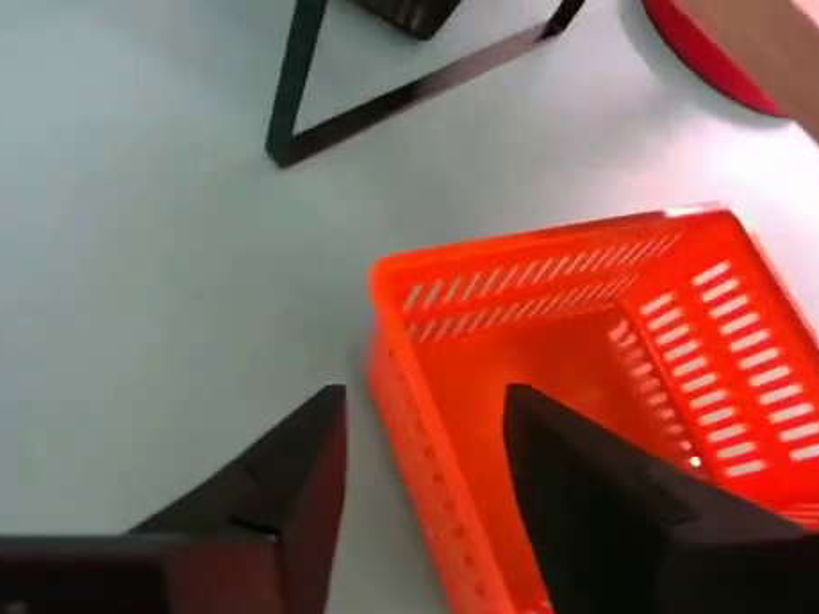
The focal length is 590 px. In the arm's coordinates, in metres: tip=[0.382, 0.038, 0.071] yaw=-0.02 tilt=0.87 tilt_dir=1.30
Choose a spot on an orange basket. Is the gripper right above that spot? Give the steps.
Orange basket: pixel (628, 313)
Going straight down, the gripper lands at: (341, 500)
Error right in the picture ≈ 0.121 m
Error up in the picture ≈ 0.083 m
Picture right, in the arm's axes = (cos(yaw), sin(yaw)) = (cos(-0.02), sin(-0.02)) = (1.000, -0.020)
Picture up, in the arm's axes = (-sin(yaw), cos(yaw)) = (0.020, 1.000)
Move = error right × picture right + error up × picture up = 0.121 × (1.000, -0.020) + 0.083 × (0.020, 1.000) = (0.123, 0.081) m
New position = tip + move = (0.382, 0.038) + (0.123, 0.081) = (0.505, 0.119) m
Length of the move = √(0.123² + 0.081²) = 0.147 m
Lined up (within 0.02 m)? 0.147 ≥ 0.02, so no
